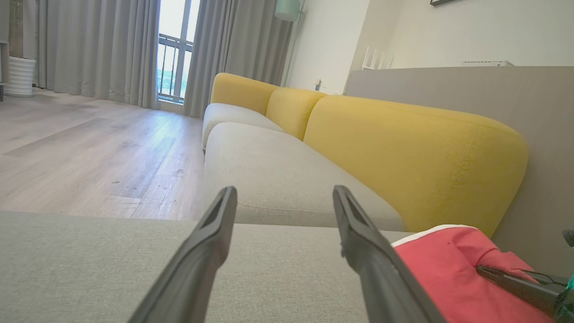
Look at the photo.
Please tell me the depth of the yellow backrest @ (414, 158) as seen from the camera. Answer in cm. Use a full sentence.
In this image, the depth of the yellow backrest @ (414, 158) is roughly 80.5 cm.
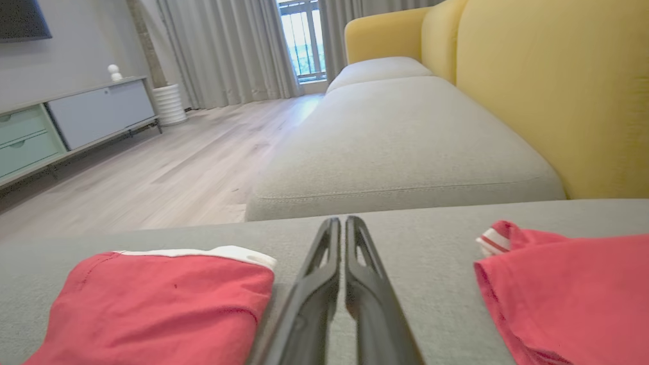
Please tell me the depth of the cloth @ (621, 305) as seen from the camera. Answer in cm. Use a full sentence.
In this image, the depth of the cloth @ (621, 305) is roughly 16.9 cm.
